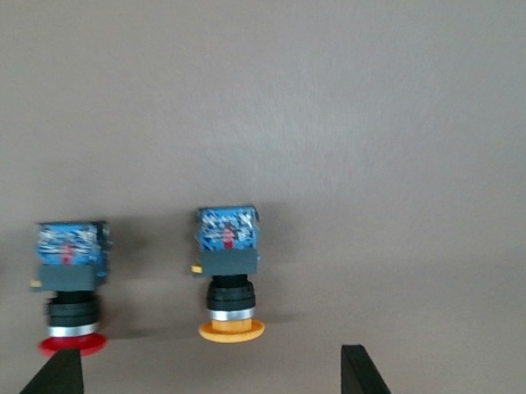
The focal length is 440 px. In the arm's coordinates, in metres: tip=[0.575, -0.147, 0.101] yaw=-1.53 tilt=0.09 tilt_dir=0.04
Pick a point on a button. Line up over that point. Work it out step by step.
Button: at (229, 273)
Where the gripper would land: (221, 289)
Offset right in the picture ≈ 0.004 m
Offset up in the picture ≈ 0.010 m
Picture right, in the arm's axes = (cos(yaw), sin(yaw)) = (cos(-1.53), sin(-1.53)) = (0.041, -0.999)
Picture up, in the arm's axes = (-sin(yaw), cos(yaw)) = (0.999, 0.041)
Move = offset right · picture right + offset up · picture up = 0.004 · (0.041, -0.999) + 0.010 · (0.999, 0.041) = (0.010, -0.004) m
Goal = tip + move = (0.575, -0.147) + (0.010, -0.004) = (0.585, -0.151) m
Length of the move = √(0.010² + (-0.004)²) = 0.011 m
Lined up to begin with (within 0.02 m)? 0.011 < 0.02, so yes
